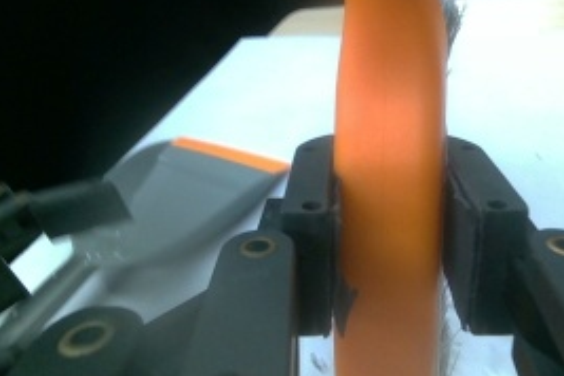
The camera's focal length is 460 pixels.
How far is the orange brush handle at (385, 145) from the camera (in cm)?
8.9
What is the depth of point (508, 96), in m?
0.34
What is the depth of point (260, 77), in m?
0.53
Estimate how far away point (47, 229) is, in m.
0.21
